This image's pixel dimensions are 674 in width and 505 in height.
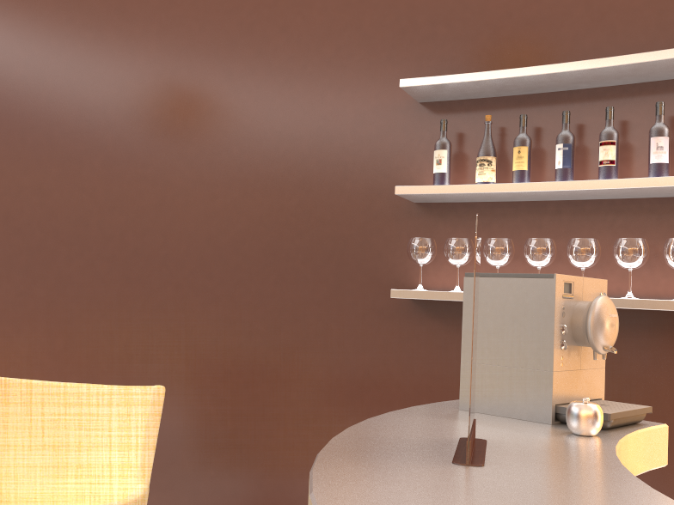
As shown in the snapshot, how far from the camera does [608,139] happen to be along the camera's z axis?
284 cm

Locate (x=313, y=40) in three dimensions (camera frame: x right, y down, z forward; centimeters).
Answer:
(-11, -99, 357)

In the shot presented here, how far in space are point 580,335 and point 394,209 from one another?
1.67m

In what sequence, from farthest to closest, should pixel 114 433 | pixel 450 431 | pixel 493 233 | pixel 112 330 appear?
1. pixel 112 330
2. pixel 493 233
3. pixel 114 433
4. pixel 450 431

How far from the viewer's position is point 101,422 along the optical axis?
2.89m

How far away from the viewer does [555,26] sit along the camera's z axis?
3.13 m

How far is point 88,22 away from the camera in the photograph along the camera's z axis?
12.6 feet

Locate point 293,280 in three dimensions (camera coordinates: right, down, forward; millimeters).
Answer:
(-201, 129, 3513)

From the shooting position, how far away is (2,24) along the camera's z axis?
390cm

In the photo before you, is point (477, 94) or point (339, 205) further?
point (339, 205)

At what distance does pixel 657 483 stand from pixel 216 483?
1897 millimetres

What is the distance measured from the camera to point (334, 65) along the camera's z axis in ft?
11.6

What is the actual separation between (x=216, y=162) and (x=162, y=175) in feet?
0.94

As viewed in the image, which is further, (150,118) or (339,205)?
(150,118)

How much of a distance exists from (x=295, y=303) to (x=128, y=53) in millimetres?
1529

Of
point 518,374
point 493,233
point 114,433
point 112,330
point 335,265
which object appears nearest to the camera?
point 518,374

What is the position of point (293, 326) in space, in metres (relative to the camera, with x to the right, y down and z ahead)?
(-0.20, 0.34, 3.50)

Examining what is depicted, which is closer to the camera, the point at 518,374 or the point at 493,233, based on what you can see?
the point at 518,374

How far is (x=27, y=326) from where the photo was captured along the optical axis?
378 cm

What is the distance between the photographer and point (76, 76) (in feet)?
12.6

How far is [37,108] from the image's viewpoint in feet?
12.6

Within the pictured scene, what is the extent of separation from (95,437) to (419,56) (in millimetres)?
2094

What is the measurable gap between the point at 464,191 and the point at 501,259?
0.30 metres
